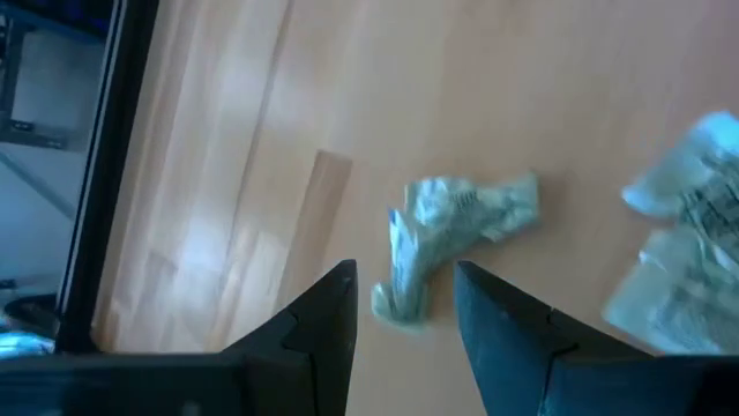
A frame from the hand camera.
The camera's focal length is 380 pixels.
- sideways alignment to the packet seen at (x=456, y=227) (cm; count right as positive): 2.2
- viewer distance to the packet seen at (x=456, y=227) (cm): 14.3
